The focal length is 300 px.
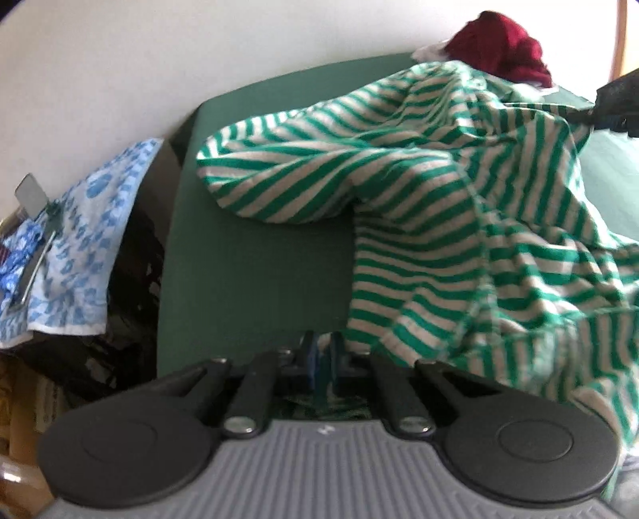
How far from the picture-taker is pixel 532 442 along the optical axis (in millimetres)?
46

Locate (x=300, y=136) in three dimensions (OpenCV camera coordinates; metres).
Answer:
(-0.034, -0.147, 0.311)

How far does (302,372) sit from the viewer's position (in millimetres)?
97

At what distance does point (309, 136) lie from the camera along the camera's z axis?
0.31 meters

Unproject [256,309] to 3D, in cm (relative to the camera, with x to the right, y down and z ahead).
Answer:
(-5.1, 2.9, 20.2)

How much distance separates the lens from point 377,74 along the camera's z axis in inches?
18.47

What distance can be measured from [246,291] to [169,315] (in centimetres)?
7.1

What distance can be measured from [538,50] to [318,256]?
0.58m

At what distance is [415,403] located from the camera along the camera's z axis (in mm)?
69

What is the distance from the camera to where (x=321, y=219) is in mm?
240

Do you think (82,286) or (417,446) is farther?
(82,286)

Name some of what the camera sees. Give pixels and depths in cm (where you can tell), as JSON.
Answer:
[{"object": "blue-patterned cloth", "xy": [80, 248], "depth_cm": 33.0}, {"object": "dark green table", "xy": [256, 271], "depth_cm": 22.2}, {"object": "green-and-white striped garment", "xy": [458, 207]}]

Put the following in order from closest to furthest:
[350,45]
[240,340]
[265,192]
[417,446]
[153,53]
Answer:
[417,446] → [240,340] → [265,192] → [153,53] → [350,45]

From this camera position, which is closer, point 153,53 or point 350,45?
point 153,53

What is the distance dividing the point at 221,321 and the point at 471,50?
0.59 m

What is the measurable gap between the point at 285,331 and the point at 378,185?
117mm

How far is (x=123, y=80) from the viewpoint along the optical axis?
1.468 feet

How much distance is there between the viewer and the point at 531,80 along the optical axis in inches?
13.98
